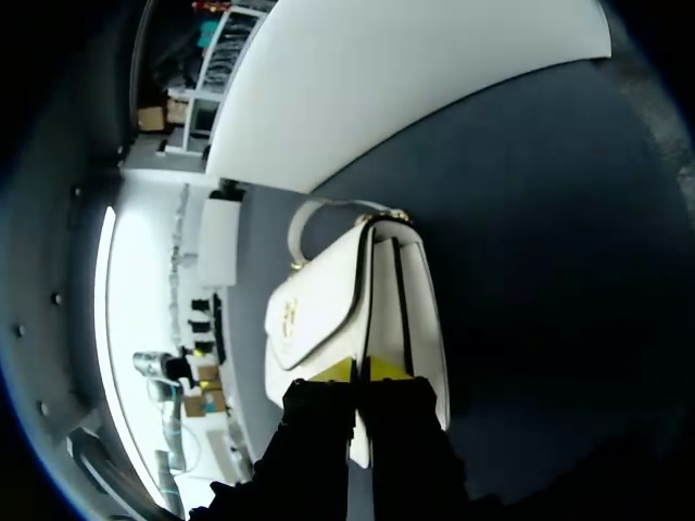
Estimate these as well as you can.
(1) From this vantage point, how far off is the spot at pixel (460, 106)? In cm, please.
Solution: 13.0 centimetres
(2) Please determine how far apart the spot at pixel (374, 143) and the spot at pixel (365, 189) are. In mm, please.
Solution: 47 millimetres
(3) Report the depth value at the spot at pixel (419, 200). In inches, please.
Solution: 6.4 inches
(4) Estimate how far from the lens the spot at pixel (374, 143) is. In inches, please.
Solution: 7.9 inches
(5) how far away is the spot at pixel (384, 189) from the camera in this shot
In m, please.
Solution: 0.192 metres
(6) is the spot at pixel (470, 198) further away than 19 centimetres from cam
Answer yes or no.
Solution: no
